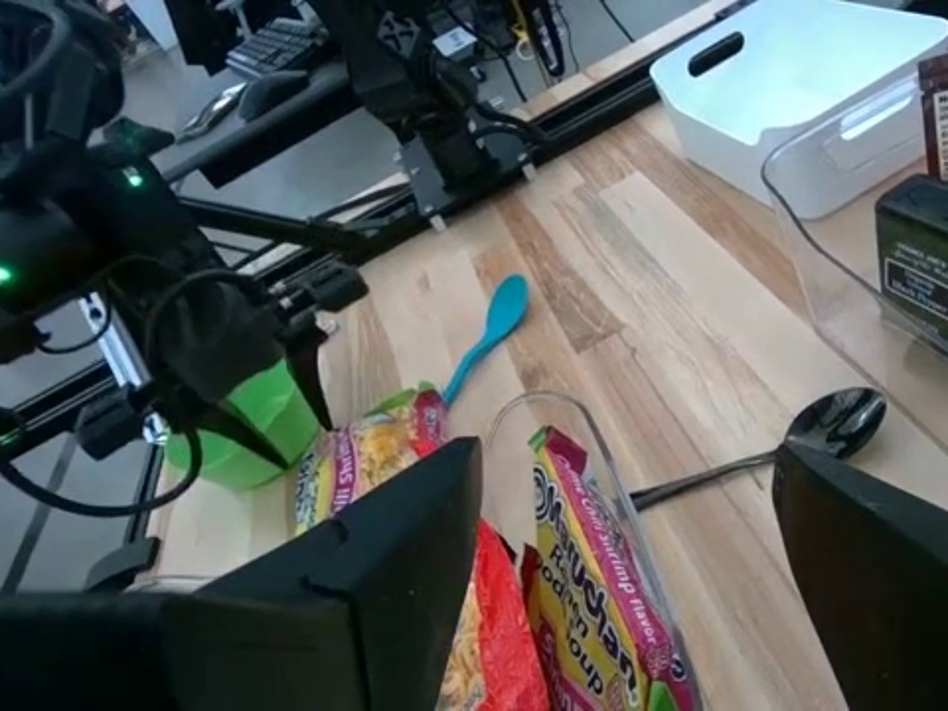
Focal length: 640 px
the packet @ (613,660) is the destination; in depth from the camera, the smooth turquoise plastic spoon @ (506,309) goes closer
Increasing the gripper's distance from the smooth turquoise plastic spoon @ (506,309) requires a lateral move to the right.
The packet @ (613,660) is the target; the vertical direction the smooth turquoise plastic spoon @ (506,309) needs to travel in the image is down.
